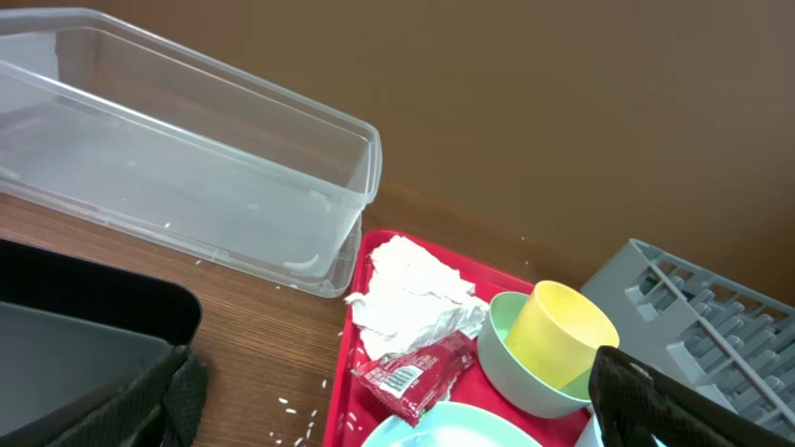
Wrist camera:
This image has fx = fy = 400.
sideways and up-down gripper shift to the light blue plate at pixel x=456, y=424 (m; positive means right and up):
+0.043, -0.183
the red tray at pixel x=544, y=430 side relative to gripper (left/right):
right
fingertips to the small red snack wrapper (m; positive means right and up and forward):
+0.009, -0.151, +0.136
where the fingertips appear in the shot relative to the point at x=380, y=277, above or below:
below
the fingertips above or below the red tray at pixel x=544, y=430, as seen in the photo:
above
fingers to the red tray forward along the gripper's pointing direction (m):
0.152
